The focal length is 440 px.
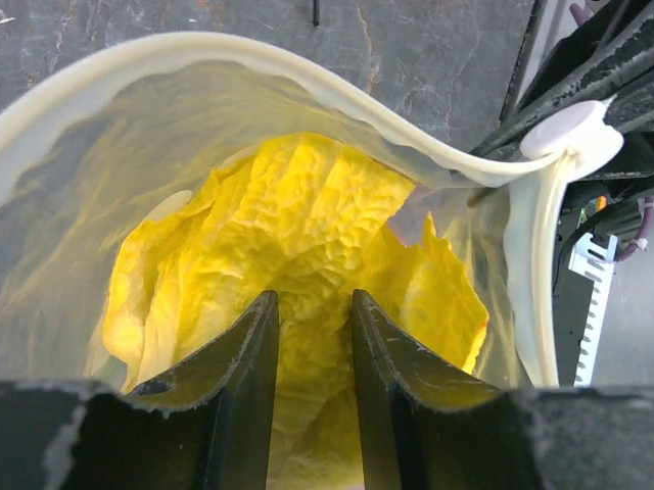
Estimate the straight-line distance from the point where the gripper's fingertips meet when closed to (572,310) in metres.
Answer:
0.290

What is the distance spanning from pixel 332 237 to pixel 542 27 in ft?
1.371

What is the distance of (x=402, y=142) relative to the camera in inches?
4.25

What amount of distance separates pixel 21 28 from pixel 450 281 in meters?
0.349

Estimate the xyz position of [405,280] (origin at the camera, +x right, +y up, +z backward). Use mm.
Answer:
(23, -11, -133)

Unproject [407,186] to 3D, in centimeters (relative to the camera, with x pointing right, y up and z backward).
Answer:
(2.4, 1.8, -13.4)

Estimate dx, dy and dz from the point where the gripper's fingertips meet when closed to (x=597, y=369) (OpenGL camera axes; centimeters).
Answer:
(21.9, -8.0, -20.2)

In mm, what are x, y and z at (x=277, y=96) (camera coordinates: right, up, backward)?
(-13, 39, -116)

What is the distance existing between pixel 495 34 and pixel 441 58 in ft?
0.223

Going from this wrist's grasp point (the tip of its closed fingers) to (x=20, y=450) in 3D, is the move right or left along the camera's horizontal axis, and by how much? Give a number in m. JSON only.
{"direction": "left", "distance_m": 0.017}

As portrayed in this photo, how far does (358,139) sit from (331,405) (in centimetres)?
8.0

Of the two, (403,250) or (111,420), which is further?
(403,250)

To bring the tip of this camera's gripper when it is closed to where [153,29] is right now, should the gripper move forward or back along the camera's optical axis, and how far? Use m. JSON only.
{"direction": "forward", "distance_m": 0.182}

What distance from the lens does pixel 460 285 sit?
0.409 feet

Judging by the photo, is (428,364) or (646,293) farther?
(646,293)

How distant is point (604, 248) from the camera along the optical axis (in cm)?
38.3

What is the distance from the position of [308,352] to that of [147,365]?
0.047 metres

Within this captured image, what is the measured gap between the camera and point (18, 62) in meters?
0.300

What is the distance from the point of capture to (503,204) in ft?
0.328

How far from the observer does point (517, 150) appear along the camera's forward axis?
0.097 metres

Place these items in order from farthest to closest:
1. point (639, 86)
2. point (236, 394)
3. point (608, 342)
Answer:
point (608, 342), point (639, 86), point (236, 394)

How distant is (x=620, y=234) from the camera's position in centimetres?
39.1

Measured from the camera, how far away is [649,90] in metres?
0.090

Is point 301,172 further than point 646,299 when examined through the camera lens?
No

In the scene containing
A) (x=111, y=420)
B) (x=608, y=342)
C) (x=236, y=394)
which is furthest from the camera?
(x=608, y=342)

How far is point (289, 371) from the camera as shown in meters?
0.134

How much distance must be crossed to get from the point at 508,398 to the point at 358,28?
39.5 cm
